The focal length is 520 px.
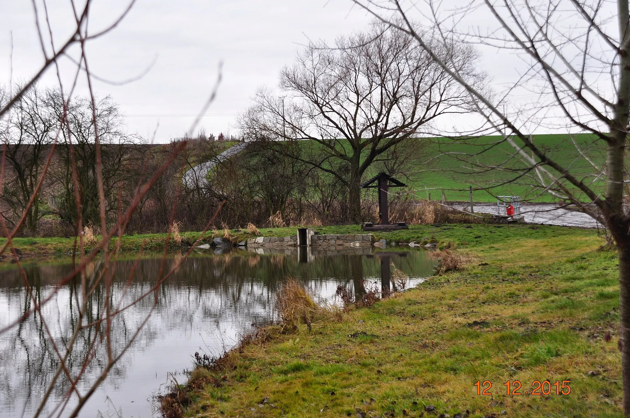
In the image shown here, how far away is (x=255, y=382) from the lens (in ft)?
17.5

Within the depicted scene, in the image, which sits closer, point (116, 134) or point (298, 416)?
point (298, 416)

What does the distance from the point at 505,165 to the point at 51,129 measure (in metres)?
23.1

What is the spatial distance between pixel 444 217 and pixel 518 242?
8.43 meters

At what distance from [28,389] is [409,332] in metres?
4.37

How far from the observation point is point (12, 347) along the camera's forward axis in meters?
7.27

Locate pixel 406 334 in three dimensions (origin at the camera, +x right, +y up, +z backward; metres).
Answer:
(1.12, -1.54, -6.40)

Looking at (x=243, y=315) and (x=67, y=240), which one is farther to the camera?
(x=67, y=240)

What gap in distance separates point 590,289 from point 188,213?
21.8 metres

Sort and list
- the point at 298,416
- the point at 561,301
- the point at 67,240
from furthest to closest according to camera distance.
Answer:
the point at 67,240 > the point at 561,301 > the point at 298,416

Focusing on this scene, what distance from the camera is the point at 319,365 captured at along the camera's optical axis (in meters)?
5.58

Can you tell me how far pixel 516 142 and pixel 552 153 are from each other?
0.22 metres

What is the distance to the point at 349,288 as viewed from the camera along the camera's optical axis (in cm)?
1074

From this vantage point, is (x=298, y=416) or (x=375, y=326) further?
(x=375, y=326)

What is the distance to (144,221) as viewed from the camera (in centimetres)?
2568

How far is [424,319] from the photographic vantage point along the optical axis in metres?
7.01

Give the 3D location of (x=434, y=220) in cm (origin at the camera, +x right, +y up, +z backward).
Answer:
(559, -53, -2434)

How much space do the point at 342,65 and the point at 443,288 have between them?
17.1 metres

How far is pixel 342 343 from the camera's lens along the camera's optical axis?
635 cm

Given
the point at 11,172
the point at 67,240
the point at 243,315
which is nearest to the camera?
the point at 243,315

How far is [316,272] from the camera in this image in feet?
44.3

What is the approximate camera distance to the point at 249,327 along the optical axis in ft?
26.1

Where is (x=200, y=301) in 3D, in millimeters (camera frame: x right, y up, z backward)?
(-2273, -1824, -10295)
